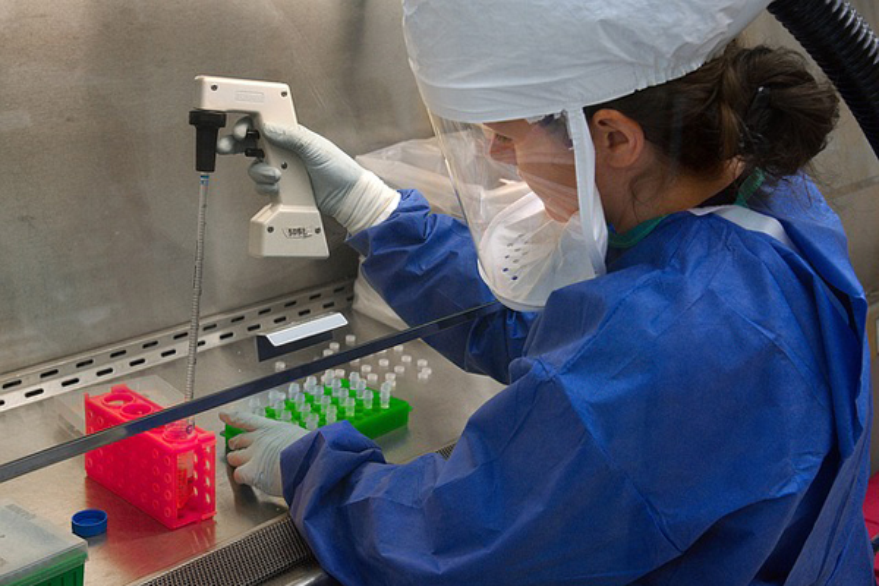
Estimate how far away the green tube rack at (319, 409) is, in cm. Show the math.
Endpoints: (255, 398), (409, 422)
True size ≈ 27.1 cm
Size in the image = √((409 - 255)² + (422 - 398)²) = 156 px
Focal length ≈ 970 px
Depth = focal length · true size / size in the image = 970 · 27.1 / 156 = 168.5 cm
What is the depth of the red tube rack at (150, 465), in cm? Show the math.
Endpoints: (84, 423), (216, 493)
True size ≈ 21.6 cm
Size in the image = √((216 - 84)² + (493 - 423)²) = 149 px
Depth = focal length · true size / size in the image = 970 · 21.6 / 149 = 140.6 cm
